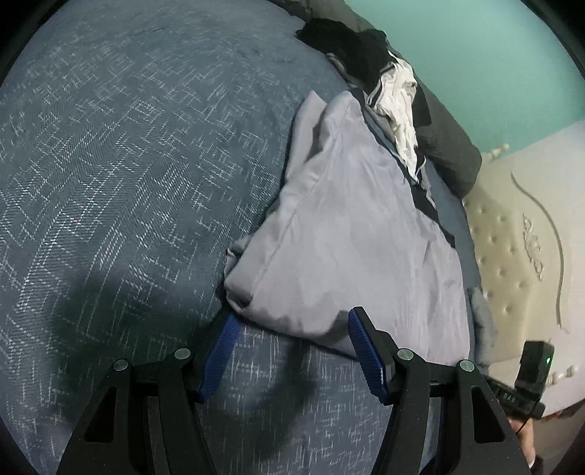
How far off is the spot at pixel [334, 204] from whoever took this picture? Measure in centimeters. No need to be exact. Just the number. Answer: 16
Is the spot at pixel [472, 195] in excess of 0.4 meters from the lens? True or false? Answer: true
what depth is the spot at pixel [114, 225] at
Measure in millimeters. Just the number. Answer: 77
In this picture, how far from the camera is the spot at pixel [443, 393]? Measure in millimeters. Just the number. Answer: 58
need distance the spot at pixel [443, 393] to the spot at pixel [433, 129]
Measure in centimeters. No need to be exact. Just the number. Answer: 111
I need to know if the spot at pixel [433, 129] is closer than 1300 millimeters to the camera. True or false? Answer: true
